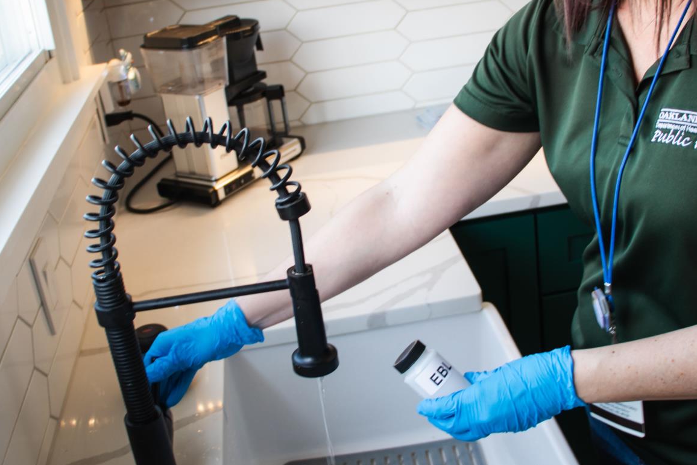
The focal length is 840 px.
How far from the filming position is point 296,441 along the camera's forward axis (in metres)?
1.47

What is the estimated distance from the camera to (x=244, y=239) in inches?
71.2

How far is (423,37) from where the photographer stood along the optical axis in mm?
2384

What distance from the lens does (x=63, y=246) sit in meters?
1.43

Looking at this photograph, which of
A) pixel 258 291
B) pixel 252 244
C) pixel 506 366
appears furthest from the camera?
pixel 252 244

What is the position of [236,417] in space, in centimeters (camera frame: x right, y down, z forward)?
(-18, 30, 138)

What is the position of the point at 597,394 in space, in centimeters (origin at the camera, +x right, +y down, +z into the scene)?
(30, 19, 100)

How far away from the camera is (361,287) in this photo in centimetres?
153

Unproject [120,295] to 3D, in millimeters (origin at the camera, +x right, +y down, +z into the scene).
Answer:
(-238, 66, 901)

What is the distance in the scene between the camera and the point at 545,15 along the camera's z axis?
1.13 metres

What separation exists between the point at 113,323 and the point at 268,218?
100 centimetres

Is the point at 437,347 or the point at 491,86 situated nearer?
the point at 491,86

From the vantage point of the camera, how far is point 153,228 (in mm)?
1935

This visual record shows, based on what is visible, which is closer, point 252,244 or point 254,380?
point 254,380

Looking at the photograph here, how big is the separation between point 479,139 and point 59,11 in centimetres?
104

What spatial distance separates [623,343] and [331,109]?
5.13 feet

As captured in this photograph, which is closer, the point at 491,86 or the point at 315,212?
the point at 491,86

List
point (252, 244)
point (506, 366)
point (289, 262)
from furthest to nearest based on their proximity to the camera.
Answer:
point (252, 244) → point (289, 262) → point (506, 366)

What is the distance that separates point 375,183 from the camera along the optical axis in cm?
198

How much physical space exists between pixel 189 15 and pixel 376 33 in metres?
0.52

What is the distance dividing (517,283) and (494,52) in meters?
0.83

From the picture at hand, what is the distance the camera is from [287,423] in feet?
4.85

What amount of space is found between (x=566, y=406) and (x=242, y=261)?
0.85m
